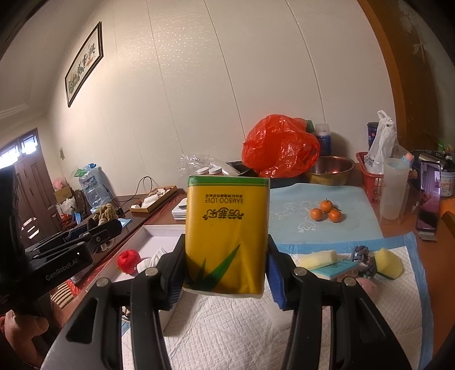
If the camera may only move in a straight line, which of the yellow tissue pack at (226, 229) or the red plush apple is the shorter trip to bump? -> the yellow tissue pack
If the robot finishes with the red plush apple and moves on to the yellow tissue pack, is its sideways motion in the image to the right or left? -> right
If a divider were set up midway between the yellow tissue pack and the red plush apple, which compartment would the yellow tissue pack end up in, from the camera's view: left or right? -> right
